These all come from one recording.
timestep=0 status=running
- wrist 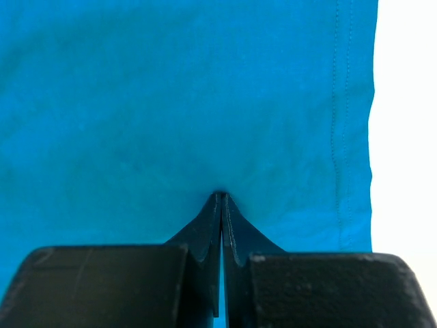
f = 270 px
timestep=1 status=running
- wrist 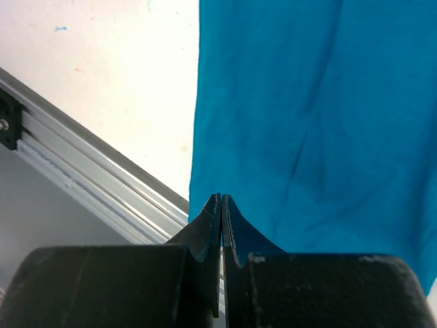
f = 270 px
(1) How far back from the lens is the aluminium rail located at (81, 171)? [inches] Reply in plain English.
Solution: About 12.2in.
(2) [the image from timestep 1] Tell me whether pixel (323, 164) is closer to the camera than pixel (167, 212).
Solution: Yes.
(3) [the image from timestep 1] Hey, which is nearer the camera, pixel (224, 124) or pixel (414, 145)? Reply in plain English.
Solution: Should be pixel (414, 145).
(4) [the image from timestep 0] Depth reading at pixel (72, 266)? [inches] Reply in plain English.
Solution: It's about 1.3in away.
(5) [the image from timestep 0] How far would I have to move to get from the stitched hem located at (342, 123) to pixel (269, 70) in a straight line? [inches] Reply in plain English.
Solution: Best guess: 1.9in.
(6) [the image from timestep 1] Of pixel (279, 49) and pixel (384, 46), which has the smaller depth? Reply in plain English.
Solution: Going with pixel (384, 46).
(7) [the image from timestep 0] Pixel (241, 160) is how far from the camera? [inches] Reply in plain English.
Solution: Close to 5.5in.
